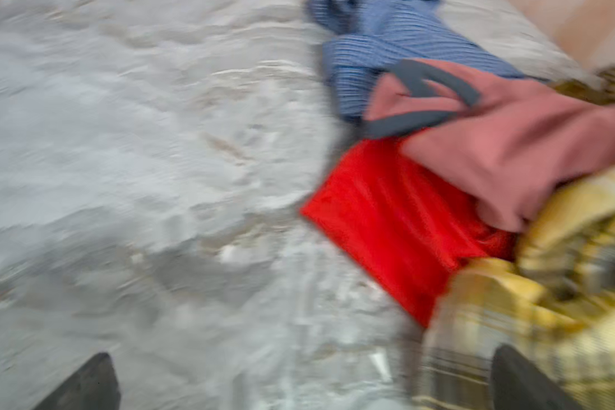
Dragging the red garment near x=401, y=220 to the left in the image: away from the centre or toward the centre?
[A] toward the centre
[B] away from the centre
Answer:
[A] toward the centre
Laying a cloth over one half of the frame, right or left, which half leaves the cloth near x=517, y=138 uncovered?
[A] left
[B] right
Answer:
[A] left
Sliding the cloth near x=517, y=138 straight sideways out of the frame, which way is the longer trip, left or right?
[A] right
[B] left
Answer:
[B] left
